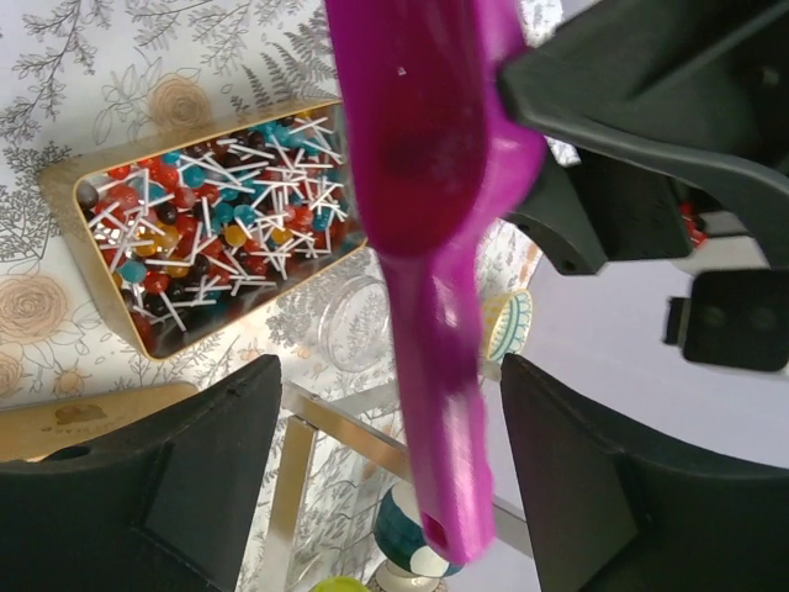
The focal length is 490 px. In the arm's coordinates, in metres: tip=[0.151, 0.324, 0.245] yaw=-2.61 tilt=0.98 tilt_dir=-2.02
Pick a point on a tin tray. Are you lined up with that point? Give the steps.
Tin tray: at (62, 190)
Spot straight below the gripper: (390, 363)
Error right in the picture ~ -0.019 m
Error up in the picture ~ 0.034 m
Picture right, in the arm's axes = (cos(yaw), sin(yaw)) = (cos(-2.61), sin(-2.61)) = (-0.862, -0.507)
Picture up, in the arm's axes = (-sin(yaw), cos(yaw)) = (0.507, -0.862)
Move = error right * picture right + error up * picture up = -0.019 * (-0.862, -0.507) + 0.034 * (0.507, -0.862) = (0.034, -0.020) m
Goal = tip + move = (0.151, 0.324) + (0.034, -0.020) = (0.185, 0.304) m
Distance to move = sqrt(0.034**2 + (-0.020)**2) = 0.039 m
Lined up (within 0.02 m)? 0.039 >= 0.02, so no
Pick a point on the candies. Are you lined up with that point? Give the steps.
Candies: at (211, 210)
Spot straight below the gripper: (390, 363)
Error right in the picture ~ 0.069 m, after correcting for the viewing angle (in raw pixels, the point is left of the landing spot)
Error up in the picture ~ 0.008 m
Picture right, in the arm's axes = (cos(yaw), sin(yaw)) = (cos(-2.61), sin(-2.61)) = (-0.862, -0.507)
Picture up, in the arm's axes = (-sin(yaw), cos(yaw)) = (0.507, -0.862)
Move = error right * picture right + error up * picture up = 0.069 * (-0.862, -0.507) + 0.008 * (0.507, -0.862) = (-0.055, -0.042) m
Goal = tip + move = (0.151, 0.324) + (-0.055, -0.042) = (0.096, 0.282) m
Distance to move = sqrt((-0.055)**2 + (-0.042)**2) = 0.069 m
Lined up (within 0.02 m)? 0.069 >= 0.02, so no
